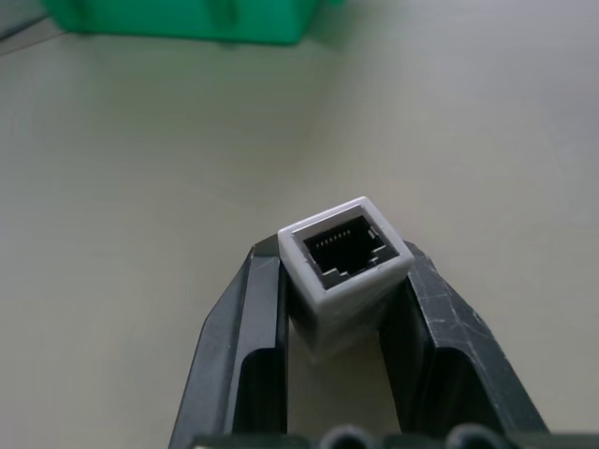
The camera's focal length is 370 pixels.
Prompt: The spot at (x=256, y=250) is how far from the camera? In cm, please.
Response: 8.0 centimeters.

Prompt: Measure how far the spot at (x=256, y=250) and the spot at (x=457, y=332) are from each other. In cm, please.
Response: 4.2 centimeters.

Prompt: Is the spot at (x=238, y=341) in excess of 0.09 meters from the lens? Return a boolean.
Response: False

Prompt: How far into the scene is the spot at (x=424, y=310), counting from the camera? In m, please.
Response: 0.065 meters.

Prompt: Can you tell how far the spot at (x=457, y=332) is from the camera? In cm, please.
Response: 6.2 centimeters.

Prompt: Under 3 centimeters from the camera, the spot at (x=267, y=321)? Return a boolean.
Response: False

